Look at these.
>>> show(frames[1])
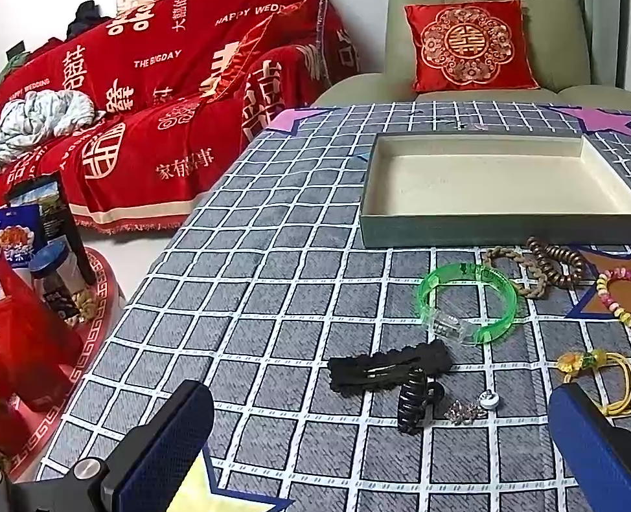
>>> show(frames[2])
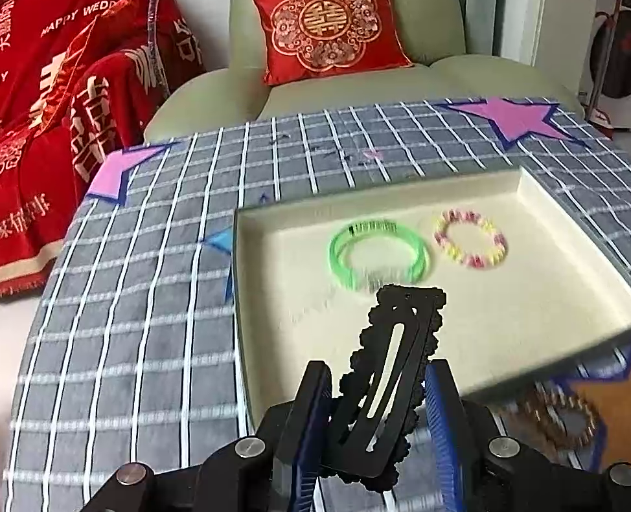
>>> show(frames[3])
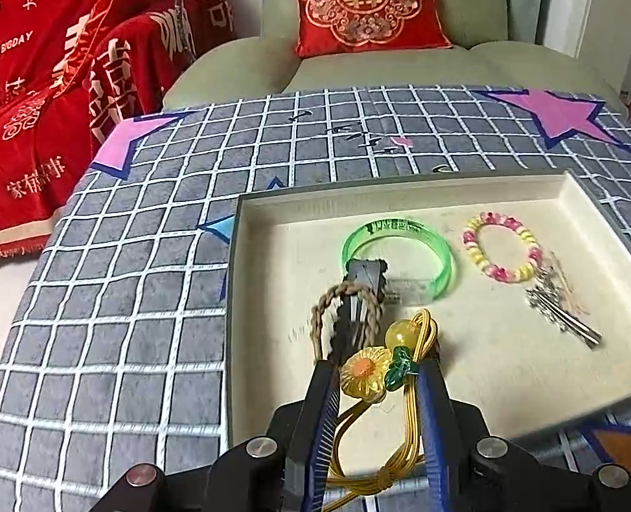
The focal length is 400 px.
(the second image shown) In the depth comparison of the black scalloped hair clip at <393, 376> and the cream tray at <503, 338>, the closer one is the black scalloped hair clip.
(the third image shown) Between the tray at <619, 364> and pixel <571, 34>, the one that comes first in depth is the tray at <619, 364>.
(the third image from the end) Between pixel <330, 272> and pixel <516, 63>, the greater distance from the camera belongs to pixel <516, 63>.
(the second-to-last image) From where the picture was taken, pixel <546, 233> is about 0.333 m away.
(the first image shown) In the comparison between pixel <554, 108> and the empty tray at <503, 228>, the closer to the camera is the empty tray at <503, 228>.
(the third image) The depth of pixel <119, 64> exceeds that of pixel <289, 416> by 0.680 m.
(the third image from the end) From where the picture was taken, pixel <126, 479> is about 0.066 m away.
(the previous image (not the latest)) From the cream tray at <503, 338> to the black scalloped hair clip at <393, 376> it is 0.179 m.
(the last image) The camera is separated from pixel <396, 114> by 0.448 m.
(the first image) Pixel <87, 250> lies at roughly 0.912 m from the camera.
